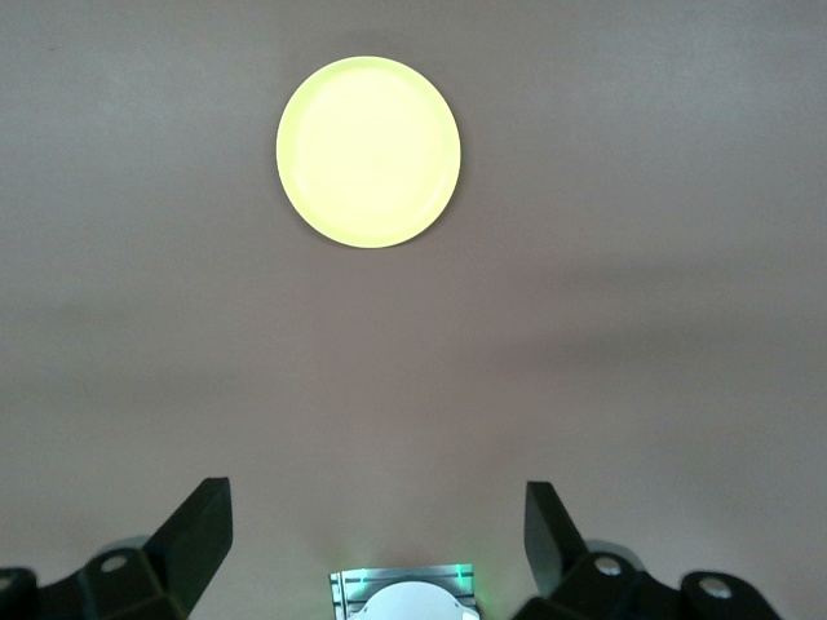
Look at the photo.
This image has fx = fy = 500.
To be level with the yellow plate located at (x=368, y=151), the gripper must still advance 374 millimeters.
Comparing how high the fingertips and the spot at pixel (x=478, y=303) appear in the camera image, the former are lower.
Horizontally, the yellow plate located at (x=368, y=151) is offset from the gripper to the left.
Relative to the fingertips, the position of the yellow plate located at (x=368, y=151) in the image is higher.
